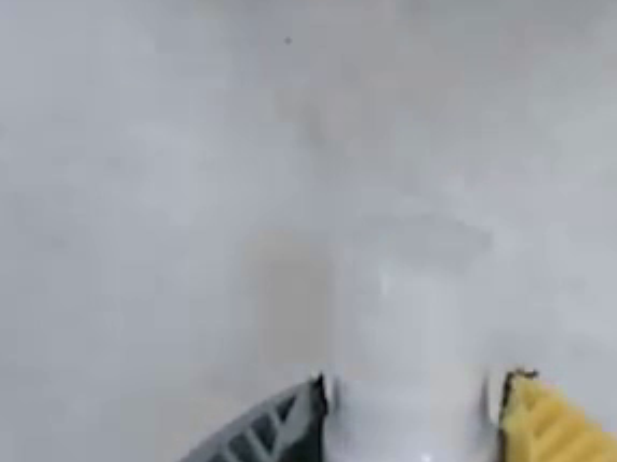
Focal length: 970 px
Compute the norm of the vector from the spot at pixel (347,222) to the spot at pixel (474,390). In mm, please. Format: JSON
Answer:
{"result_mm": 51}
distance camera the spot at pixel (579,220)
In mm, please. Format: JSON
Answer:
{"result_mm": 149}
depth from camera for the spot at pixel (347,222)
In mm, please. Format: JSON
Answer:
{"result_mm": 163}
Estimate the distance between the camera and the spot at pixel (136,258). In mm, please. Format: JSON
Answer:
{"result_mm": 179}
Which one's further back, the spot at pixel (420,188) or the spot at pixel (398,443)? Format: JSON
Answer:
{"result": "spot at pixel (420,188)"}
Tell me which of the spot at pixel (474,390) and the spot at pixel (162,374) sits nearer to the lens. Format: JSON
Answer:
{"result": "spot at pixel (474,390)"}
